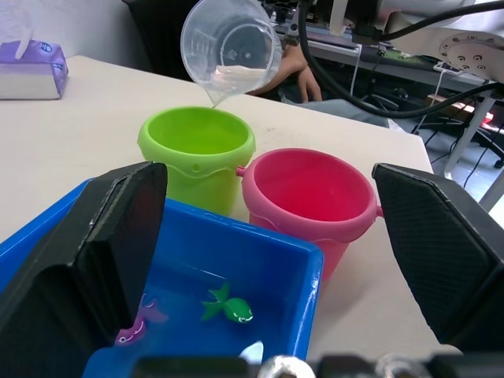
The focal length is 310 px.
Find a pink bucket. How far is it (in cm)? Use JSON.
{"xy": [305, 194], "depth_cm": 29.7}
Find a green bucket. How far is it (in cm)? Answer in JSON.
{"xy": [201, 143], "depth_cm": 34.9}
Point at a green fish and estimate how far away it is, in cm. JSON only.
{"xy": [237, 310], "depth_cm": 22.4}
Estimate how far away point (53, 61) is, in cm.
59.1
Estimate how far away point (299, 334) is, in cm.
16.1
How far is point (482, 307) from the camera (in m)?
0.060
